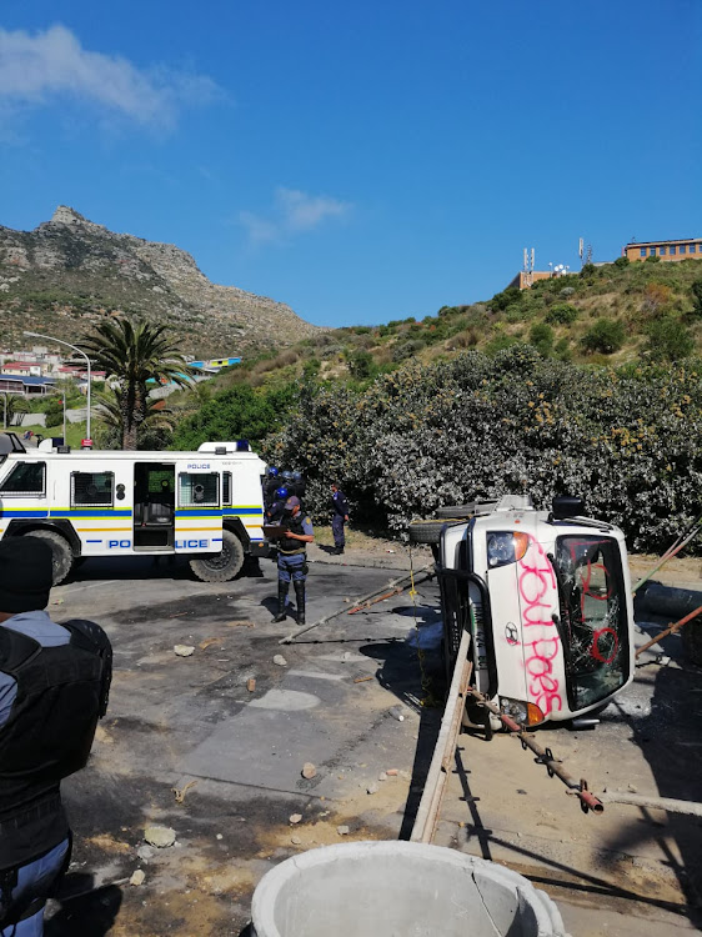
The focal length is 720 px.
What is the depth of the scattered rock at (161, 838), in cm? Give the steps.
Opposite edges: (143, 836), (176, 836)
Actual size: about 20.2 cm
Apparent size = 176 - 143 = 33 px
Depth = focal length * actual size / apparent size = 720 * 20.2 / 33 = 440.7 cm
